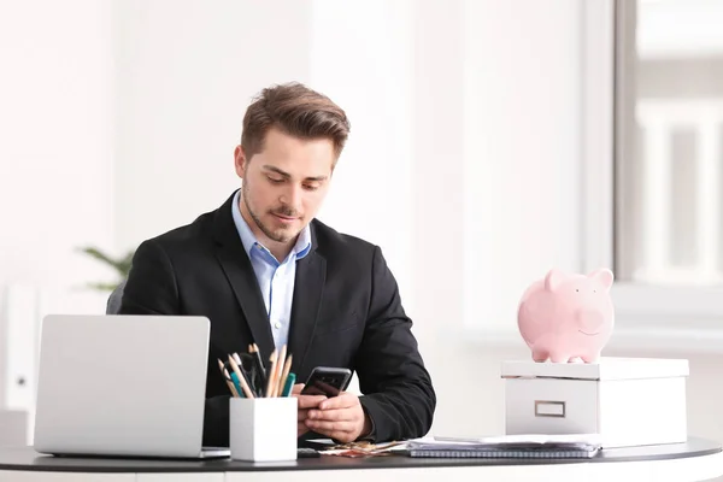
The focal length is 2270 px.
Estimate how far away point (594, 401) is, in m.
4.29
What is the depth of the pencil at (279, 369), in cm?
398.0
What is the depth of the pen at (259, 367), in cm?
400.5
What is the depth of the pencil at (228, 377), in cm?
398.3
